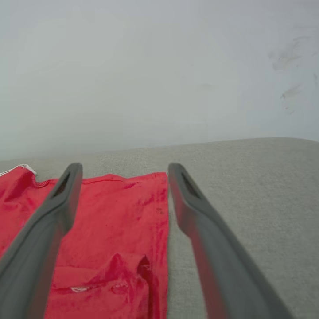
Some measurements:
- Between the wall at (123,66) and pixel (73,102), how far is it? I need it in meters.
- 0.166 m
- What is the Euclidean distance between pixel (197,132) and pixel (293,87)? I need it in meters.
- 0.242 m
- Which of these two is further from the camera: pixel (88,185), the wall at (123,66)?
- The wall at (123,66)
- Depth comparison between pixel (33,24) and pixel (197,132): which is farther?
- Pixel (197,132)
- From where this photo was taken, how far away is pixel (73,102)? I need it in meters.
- 0.558 m
